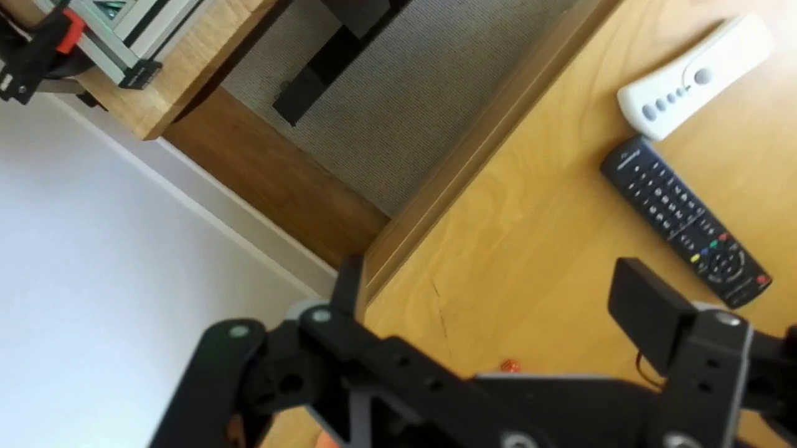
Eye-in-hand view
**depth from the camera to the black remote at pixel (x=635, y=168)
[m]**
0.433

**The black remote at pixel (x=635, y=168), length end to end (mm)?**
209

